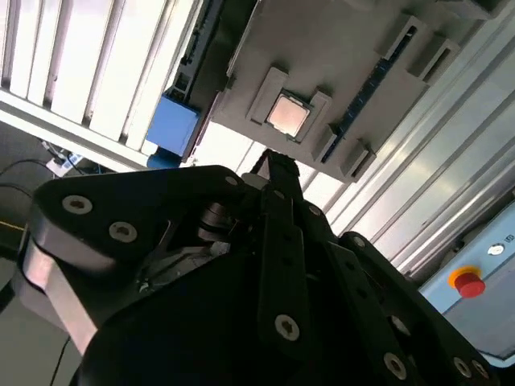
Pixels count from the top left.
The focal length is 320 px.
From this vantage point, how far off is the chip at pixel (288, 113), in millimetres?

304 millimeters

Does the chip at pixel (288, 113) stretch wider than 70 millimeters? Yes or no?

no

